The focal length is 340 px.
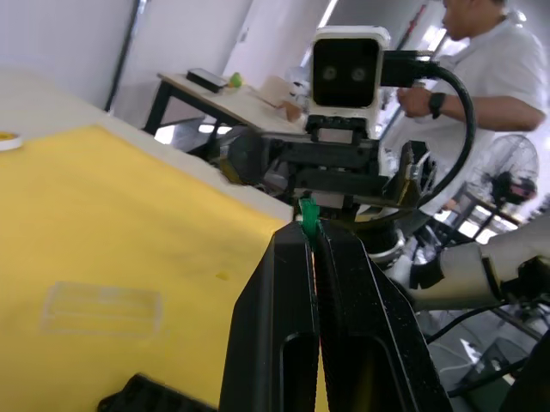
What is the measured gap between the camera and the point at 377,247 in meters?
0.29

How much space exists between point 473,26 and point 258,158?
3.694 feet

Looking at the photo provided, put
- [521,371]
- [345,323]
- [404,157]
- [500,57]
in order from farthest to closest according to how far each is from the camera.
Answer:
1. [500,57]
2. [521,371]
3. [404,157]
4. [345,323]

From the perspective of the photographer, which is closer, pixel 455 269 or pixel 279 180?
pixel 279 180

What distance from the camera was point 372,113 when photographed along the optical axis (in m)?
0.20

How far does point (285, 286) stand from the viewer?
0.216ft

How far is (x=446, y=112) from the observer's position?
88.1 cm

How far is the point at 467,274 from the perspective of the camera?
1.091 ft

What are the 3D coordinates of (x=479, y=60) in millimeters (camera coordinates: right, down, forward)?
(595, -401, 962)

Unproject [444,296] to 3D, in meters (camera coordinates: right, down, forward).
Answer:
(0.176, 0.100, 0.342)

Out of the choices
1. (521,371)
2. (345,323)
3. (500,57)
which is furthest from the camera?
(500,57)

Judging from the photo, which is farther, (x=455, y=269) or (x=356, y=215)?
(x=455, y=269)

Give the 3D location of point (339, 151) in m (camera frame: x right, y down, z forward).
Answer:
(0.038, -0.028, 0.193)

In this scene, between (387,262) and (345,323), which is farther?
(387,262)

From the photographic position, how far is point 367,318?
61 millimetres

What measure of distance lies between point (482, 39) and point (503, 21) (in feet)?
0.25

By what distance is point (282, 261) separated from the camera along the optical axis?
0.235 ft

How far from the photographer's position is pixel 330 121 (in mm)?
201

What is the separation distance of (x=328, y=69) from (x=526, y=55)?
3.361ft

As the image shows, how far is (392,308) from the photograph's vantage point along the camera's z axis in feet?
0.21

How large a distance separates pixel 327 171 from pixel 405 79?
70mm

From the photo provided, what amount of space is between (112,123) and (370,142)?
66.2 cm

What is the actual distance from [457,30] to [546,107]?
1.145 feet
